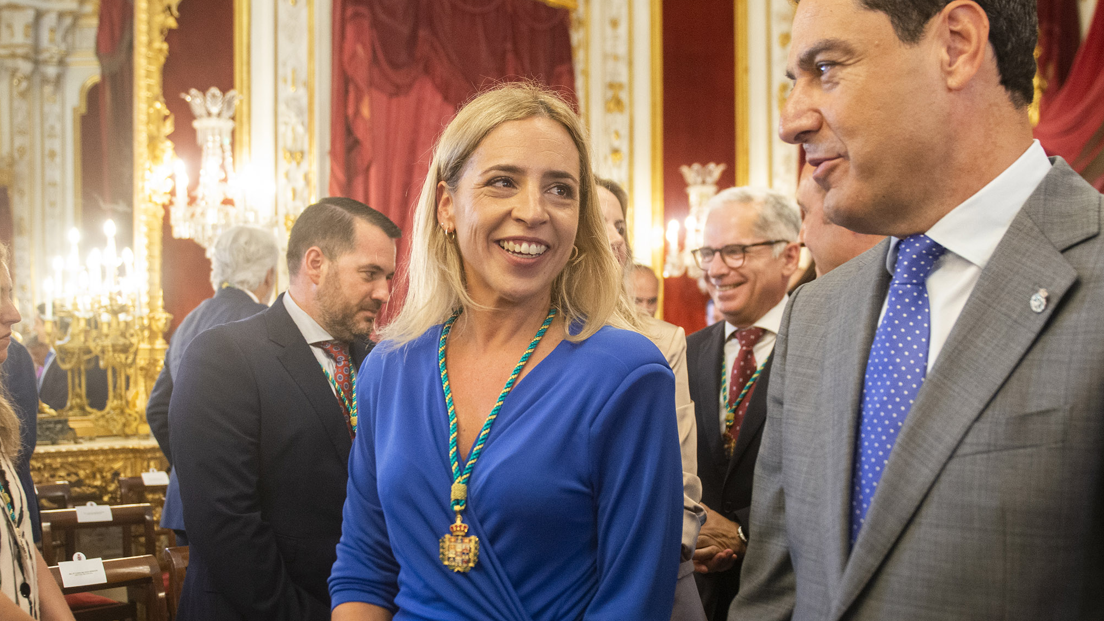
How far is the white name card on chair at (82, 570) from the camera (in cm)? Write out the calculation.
Opposite edges: (59, 569), (105, 569)
Physical size ≈ 12.4 cm
Apparent size = 105 - 59 = 46 px
Focal length ≈ 1040 px
Distance = focal length · physical size / apparent size = 1040 · 12.4 / 46 = 280.3 cm
